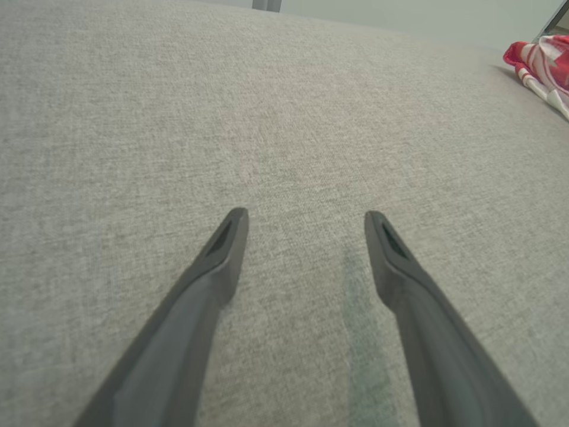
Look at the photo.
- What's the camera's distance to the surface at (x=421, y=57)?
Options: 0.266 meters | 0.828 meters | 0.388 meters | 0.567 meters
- 0.266 meters
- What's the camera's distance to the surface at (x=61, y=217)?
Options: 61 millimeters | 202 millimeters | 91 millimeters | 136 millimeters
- 91 millimeters
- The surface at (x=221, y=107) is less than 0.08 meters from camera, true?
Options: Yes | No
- No
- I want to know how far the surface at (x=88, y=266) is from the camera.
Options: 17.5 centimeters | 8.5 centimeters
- 8.5 centimeters
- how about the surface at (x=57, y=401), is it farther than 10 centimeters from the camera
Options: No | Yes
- No
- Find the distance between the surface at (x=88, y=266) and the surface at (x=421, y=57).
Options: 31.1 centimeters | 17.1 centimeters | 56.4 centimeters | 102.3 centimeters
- 31.1 centimeters
